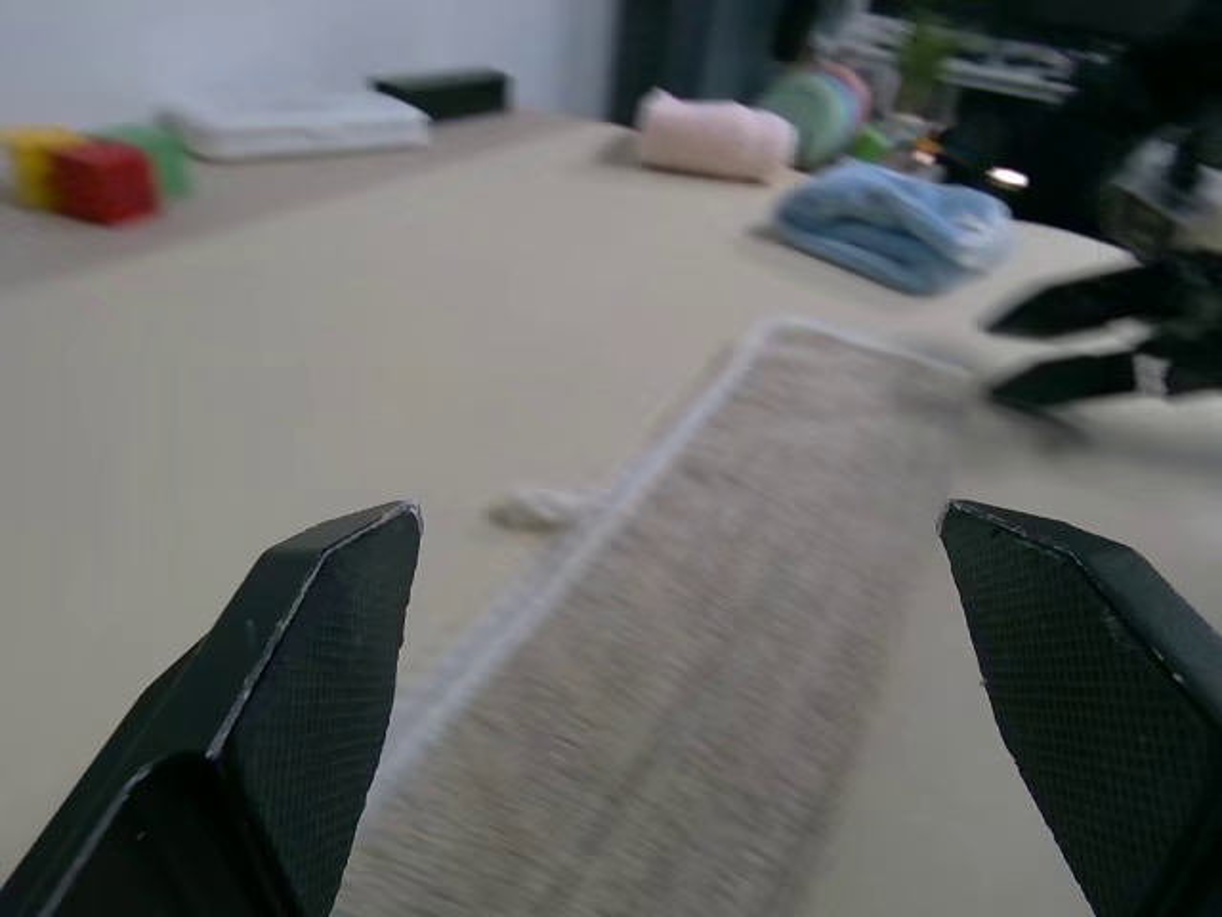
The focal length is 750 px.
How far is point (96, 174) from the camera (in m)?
0.43
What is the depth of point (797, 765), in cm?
19.2
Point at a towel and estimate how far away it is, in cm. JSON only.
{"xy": [909, 234], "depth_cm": 51.6}
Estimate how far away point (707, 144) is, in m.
0.68
